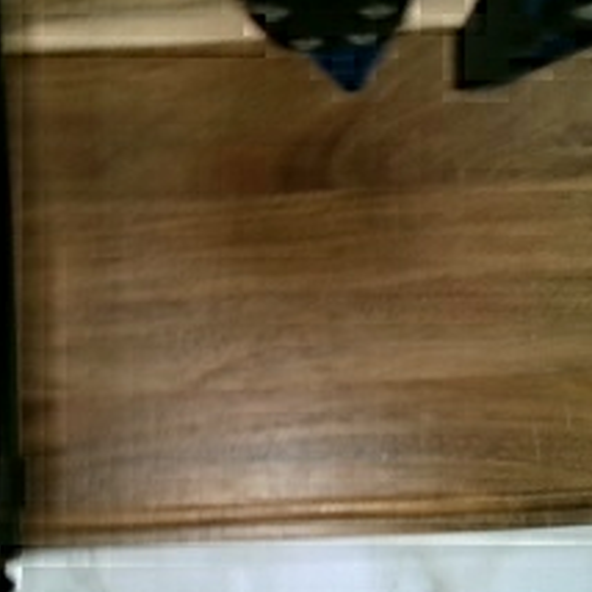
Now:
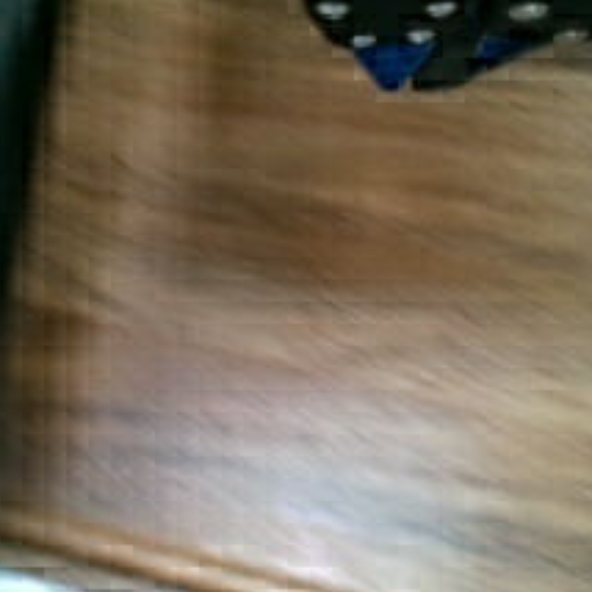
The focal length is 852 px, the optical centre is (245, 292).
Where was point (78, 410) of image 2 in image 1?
[55, 451]
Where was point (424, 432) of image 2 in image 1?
[251, 407]
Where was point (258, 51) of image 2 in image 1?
[105, 219]
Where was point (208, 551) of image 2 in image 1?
[148, 505]
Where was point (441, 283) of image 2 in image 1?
[240, 323]
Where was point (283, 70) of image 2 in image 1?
[122, 226]
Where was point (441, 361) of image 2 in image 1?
[250, 366]
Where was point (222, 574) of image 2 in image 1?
[162, 517]
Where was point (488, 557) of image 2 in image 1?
[302, 464]
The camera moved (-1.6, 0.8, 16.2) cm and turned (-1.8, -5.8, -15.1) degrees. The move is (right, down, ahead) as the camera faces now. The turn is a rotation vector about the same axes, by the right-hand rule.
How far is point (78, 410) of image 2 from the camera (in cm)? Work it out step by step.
Same point in image 1: (55, 451)
Lens distortion: small
Corrected for the turn = (55, 451) rotated by (1.8, 5.8, 15.1) degrees = (113, 379)
Shift in x = 113 - 78 = 35 px
Pixels from centre = 113 - 245 = -132 px
Depth = (focal length * move right - pixels from centre * move ahead) / shift = (852 * (-1.6) - (-132) * 16.2) / 35 = (-1363.2 - (-2138.4)) / 35 = 775.2 / 35 = 22.1 cm
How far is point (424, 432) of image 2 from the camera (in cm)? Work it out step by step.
Same point in image 1: (251, 407)
Lens distortion: small
Corrected for the turn = (251, 407) rotated by (1.8, 5.8, 15.1) degrees = (310, 389)
Shift in x = 310 - 424 = -114 px
Pixels from centre = 310 - 245 = 65 px
Depth = (focal length * move right - pixels from centre * move ahead) / shift = (852 * (-1.6) - 65 * 16.2) / (-114) = (-1363.2 - 1053) / (-114) = -2416.2 / (-114) = 21.2 cm
